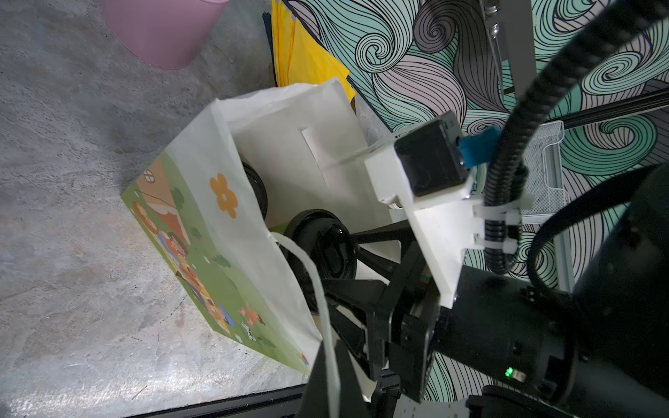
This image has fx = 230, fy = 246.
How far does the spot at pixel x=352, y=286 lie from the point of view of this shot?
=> 148 millimeters.
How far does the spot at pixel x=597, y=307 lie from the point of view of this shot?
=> 88 millimeters.
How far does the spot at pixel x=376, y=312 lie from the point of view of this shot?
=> 124 millimeters.
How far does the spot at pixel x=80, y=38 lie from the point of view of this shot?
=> 269 millimeters.
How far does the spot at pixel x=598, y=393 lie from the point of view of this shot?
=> 98 millimeters.
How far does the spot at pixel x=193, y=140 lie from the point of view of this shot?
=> 130 millimeters.
